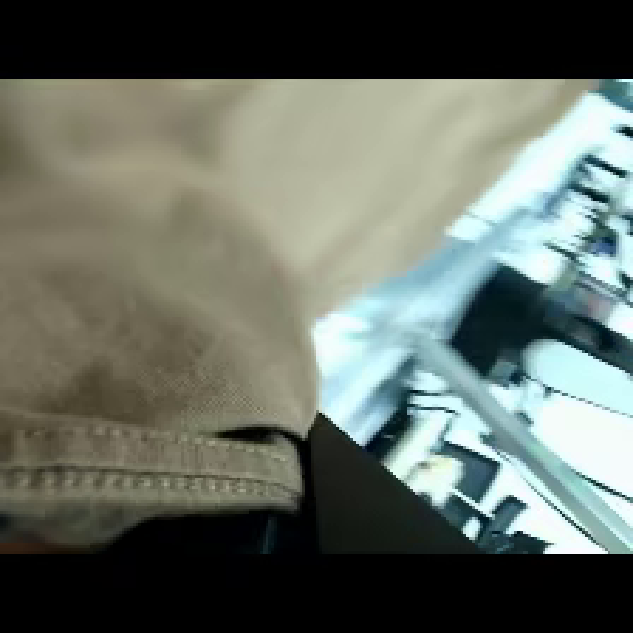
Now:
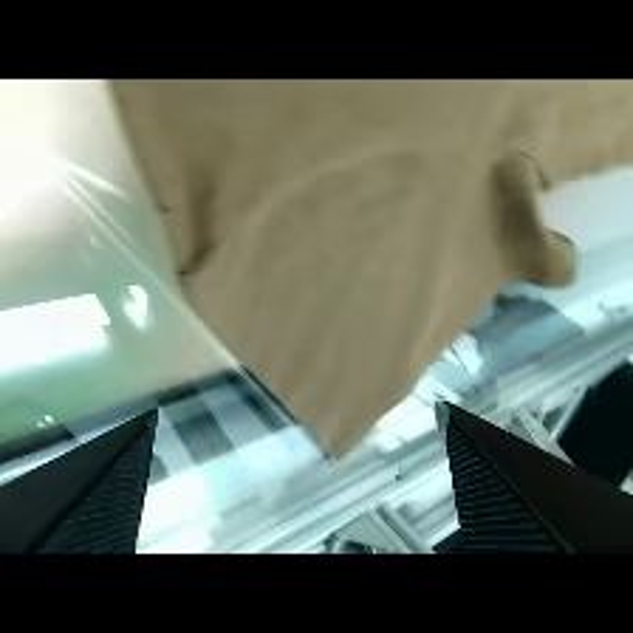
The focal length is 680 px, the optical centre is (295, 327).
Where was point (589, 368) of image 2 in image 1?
[467, 275]
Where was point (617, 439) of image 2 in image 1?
[497, 334]
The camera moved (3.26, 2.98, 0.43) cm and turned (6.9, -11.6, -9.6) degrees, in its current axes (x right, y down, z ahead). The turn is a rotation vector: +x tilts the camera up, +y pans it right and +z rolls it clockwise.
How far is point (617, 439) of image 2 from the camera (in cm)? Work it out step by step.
Same point in image 1: (497, 334)
Lens distortion: small
Corrected for the turn = (497, 334) rotated by (-6.9, 11.6, 9.6) degrees = (650, 470)
Disparity in x = 650 - 617 = 33 px
Pixels from centre = 650 - 295 = 355 px
Depth = (focal length × move right - pixels from centre × move ahead) / disparity = (680 × 3.26 - 355 × 0.43) / 33 = (2216.8 - 152.65) / 33 = 2064.15 / 33 = 62.6 cm
